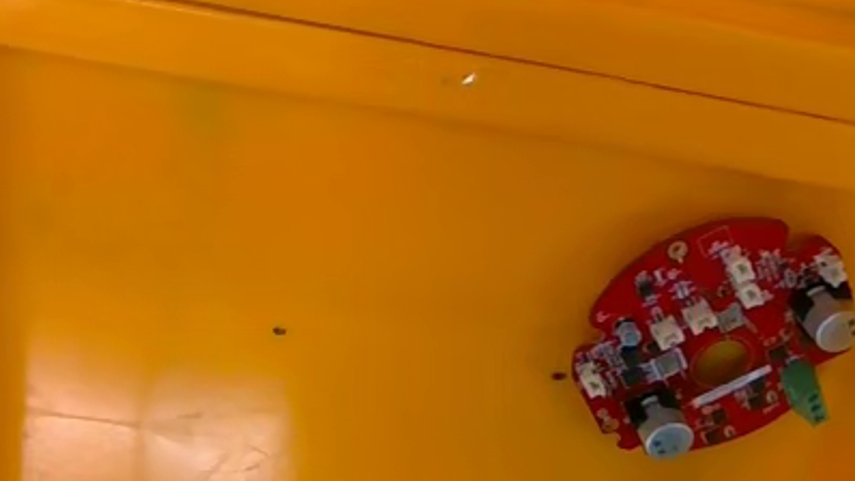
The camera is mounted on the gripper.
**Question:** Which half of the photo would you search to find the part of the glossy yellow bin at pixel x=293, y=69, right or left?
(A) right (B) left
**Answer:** B

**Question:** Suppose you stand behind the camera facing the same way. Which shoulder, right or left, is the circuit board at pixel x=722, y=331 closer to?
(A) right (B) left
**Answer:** A

